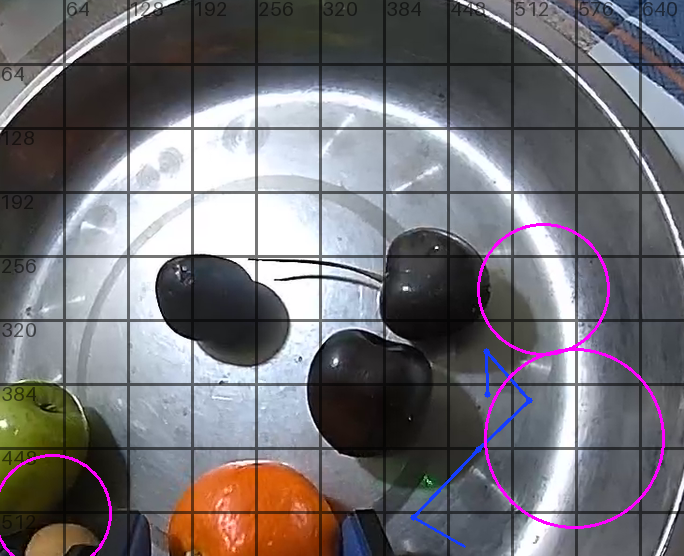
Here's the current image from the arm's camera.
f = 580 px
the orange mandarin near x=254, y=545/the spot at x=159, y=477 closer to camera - the orange mandarin near x=254, y=545
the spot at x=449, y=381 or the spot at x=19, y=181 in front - the spot at x=449, y=381
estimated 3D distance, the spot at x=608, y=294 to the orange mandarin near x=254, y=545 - 3.9 in
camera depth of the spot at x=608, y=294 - 5.1 in
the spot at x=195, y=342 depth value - 6.4 in
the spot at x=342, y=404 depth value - 4.9 in
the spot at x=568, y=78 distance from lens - 5.0 in
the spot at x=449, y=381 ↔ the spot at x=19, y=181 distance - 6.1 in
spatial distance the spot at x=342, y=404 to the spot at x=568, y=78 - 3.7 in
